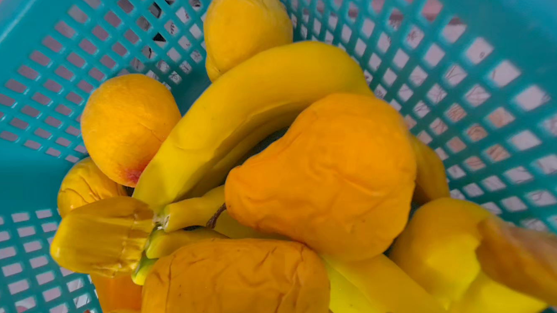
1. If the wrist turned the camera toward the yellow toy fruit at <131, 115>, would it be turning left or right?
left
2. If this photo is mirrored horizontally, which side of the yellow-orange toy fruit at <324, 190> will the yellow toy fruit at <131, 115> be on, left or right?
right
